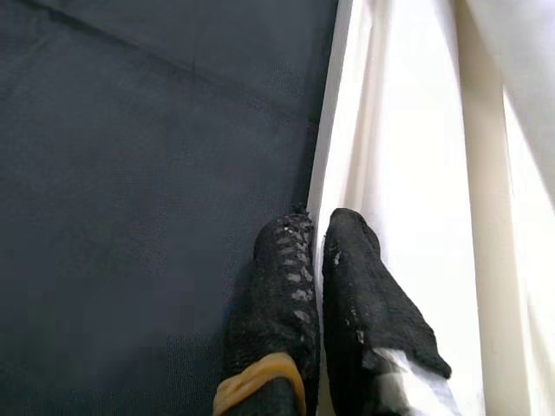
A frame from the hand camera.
Of the two, the spot at pixel (273, 66) and the spot at pixel (407, 181), the one nearest the camera is the spot at pixel (407, 181).
Judging by eye, the spot at pixel (499, 175) is 117 mm from the camera.
The range from the camera to the spot at pixel (203, 159) is 129 mm.
In the depth comparison of the spot at pixel (289, 196) and the spot at pixel (321, 238), the closer one is the spot at pixel (321, 238).
The distance between the camera and the spot at pixel (362, 210) comes out to 99 mm.
